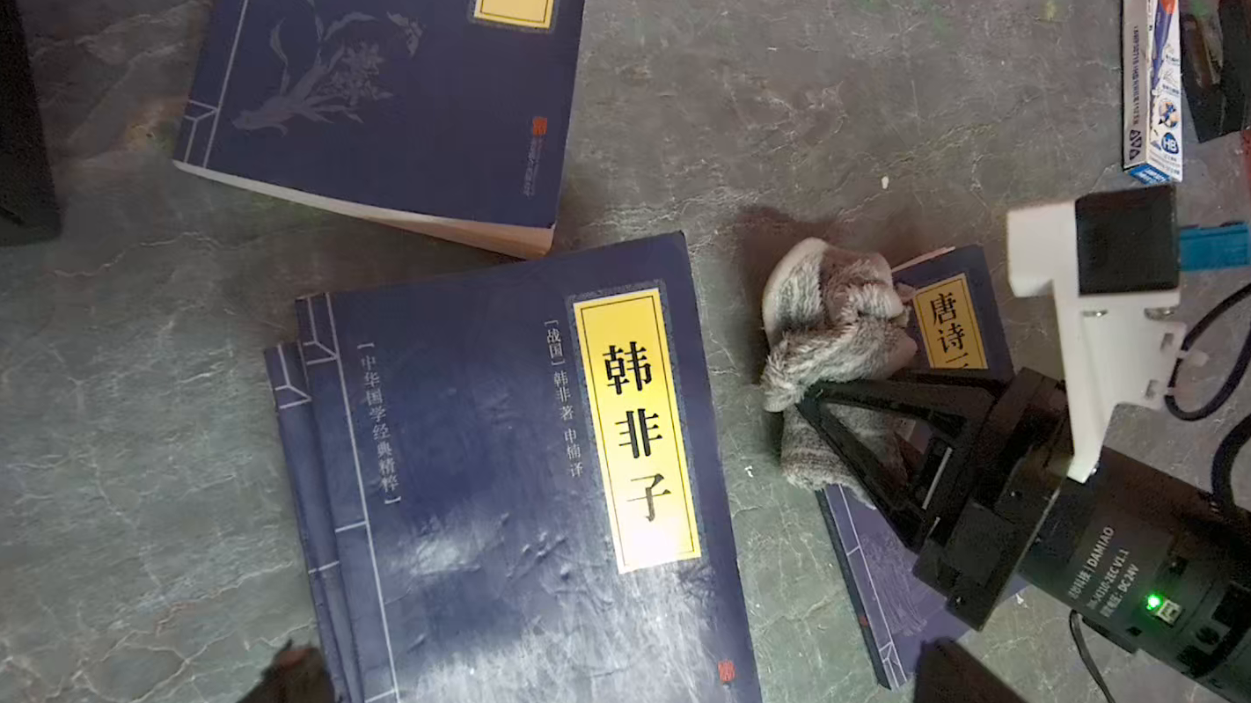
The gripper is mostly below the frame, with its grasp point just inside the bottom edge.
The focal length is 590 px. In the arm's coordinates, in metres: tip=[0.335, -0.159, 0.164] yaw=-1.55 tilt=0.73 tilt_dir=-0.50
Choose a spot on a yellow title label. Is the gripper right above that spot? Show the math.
Yellow title label: at (623, 328)
Going straight down, the gripper lands at: (494, 556)
Gap right in the picture: about 0.039 m
Gap up in the picture: about 0.068 m
Picture right, in the arm's axes = (cos(yaw), sin(yaw)) = (cos(-1.55), sin(-1.55)) = (0.021, -1.000)
Picture up, in the arm's axes = (-sin(yaw), cos(yaw)) = (1.000, 0.021)
Move = gap right * picture right + gap up * picture up = 0.039 * (0.021, -1.000) + 0.068 * (1.000, 0.021) = (0.069, -0.038) m
Goal = tip + move = (0.335, -0.159) + (0.069, -0.038) = (0.404, -0.197) m
Length of the move = sqrt(0.069^2 + (-0.038)^2) = 0.079 m
Lined up (within 0.02 m)? 0.079 >= 0.02, so no
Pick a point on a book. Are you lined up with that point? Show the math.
Book: at (382, 86)
Going straight down, the gripper lands at: (494, 556)
Gap right in the picture: about -0.041 m
Gap up in the picture: about 0.157 m
Picture right, in the arm's axes = (cos(yaw), sin(yaw)) = (cos(-1.55), sin(-1.55)) = (0.021, -1.000)
Picture up, in the arm's axes = (-sin(yaw), cos(yaw)) = (1.000, 0.021)
Move = gap right * picture right + gap up * picture up = -0.041 * (0.021, -1.000) + 0.157 * (1.000, 0.021) = (0.156, 0.044) m
Goal = tip + move = (0.335, -0.159) + (0.156, 0.044) = (0.491, -0.115) m
Length of the move = sqrt(0.156^2 + 0.044^2) = 0.162 m
Lined up (within 0.02 m)? 0.162 >= 0.02, so no
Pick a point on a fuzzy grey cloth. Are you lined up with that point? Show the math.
Fuzzy grey cloth: at (834, 313)
Going straight down, the gripper lands at: (494, 556)
Gap right in the picture: about 0.152 m
Gap up in the picture: about 0.085 m
Picture right, in the arm's axes = (cos(yaw), sin(yaw)) = (cos(-1.55), sin(-1.55)) = (0.021, -1.000)
Picture up, in the arm's axes = (-sin(yaw), cos(yaw)) = (1.000, 0.021)
Move = gap right * picture right + gap up * picture up = 0.152 * (0.021, -1.000) + 0.085 * (1.000, 0.021) = (0.088, -0.150) m
Goal = tip + move = (0.335, -0.159) + (0.088, -0.150) = (0.423, -0.309) m
Length of the move = sqrt(0.088^2 + (-0.150)^2) = 0.174 m
Lined up (within 0.02 m)? 0.174 >= 0.02, so no
